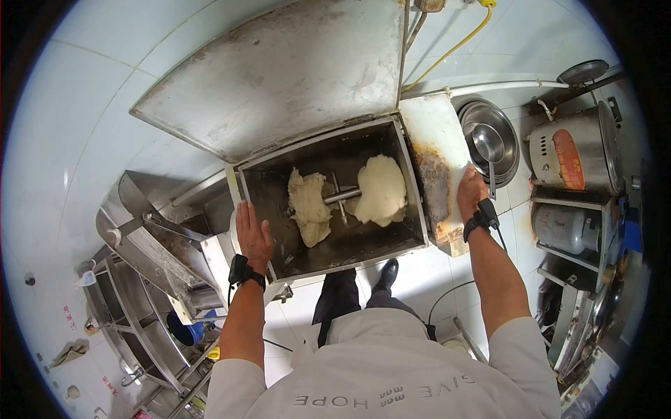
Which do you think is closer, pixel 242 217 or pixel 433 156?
pixel 433 156

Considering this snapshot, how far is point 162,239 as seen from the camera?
404 millimetres

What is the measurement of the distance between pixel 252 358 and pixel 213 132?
1.355ft

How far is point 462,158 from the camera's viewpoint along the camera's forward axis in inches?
17.03

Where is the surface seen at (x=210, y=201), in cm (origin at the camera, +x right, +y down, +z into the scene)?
(-59.4, -6.7, 97.0)

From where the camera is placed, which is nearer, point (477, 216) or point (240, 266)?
point (477, 216)

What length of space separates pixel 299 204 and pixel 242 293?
374mm

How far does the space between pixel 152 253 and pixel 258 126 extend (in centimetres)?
55.9

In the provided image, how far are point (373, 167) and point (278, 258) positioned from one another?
372 millimetres

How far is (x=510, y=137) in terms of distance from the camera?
614 millimetres

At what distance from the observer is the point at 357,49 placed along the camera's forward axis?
0.243 meters

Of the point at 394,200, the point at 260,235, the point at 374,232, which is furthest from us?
the point at 374,232

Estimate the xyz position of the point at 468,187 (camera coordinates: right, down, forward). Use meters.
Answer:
(0.317, -0.063, 0.410)

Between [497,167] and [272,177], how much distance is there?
83.3cm

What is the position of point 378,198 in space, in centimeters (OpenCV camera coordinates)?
(13.4, -4.5, 56.7)

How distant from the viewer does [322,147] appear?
0.720 meters

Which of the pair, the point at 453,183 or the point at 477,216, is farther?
the point at 453,183

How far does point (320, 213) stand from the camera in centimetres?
69.3

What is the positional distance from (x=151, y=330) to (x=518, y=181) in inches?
109.65

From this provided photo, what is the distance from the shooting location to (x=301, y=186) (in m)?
0.700

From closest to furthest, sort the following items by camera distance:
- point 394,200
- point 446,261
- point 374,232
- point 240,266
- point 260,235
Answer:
point 240,266 < point 260,235 < point 394,200 < point 374,232 < point 446,261

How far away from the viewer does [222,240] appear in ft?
1.818

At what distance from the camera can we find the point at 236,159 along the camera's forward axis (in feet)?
1.613
